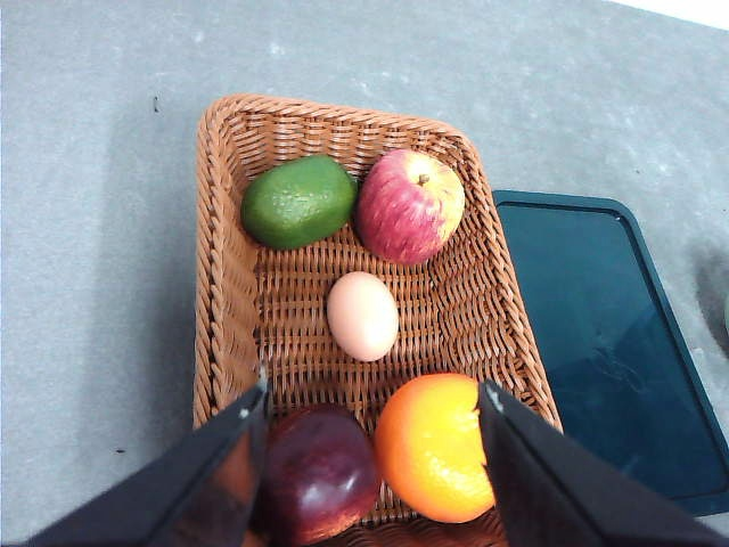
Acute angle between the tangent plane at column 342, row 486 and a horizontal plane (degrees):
20
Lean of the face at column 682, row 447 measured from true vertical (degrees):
89
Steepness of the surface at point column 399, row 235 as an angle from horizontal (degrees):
78
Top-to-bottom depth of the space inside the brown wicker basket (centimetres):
5
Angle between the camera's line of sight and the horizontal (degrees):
57
